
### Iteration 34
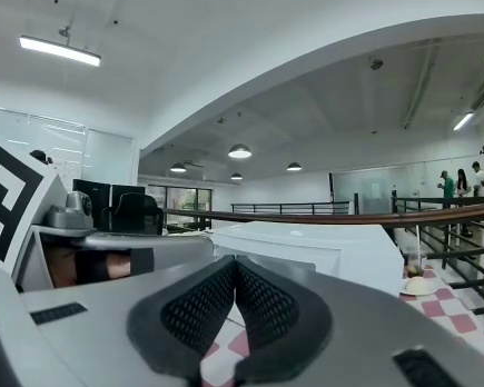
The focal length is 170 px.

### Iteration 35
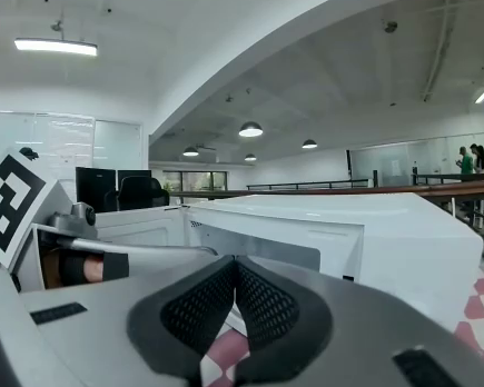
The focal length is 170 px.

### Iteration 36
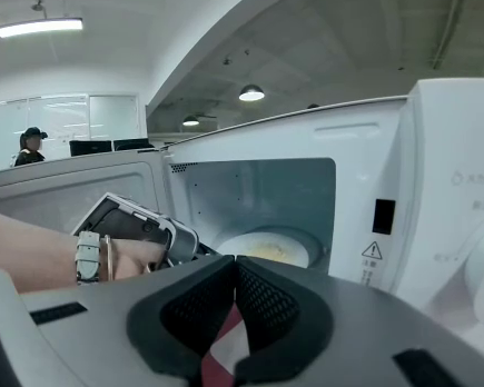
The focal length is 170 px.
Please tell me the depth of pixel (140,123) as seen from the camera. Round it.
about 9 ft

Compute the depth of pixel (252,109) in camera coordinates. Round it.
about 19 ft

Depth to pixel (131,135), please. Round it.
about 9 ft

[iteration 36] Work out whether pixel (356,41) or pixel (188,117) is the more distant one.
pixel (188,117)

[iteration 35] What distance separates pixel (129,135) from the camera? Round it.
about 9 ft

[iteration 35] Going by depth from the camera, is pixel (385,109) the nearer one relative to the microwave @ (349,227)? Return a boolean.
false

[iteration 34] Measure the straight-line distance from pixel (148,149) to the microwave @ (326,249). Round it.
about 12 ft

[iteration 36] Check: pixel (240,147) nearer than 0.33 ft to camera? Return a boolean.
false

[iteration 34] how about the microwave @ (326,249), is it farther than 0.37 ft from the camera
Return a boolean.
true

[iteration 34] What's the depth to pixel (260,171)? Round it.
about 21 ft

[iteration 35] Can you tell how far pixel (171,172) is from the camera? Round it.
about 18 ft

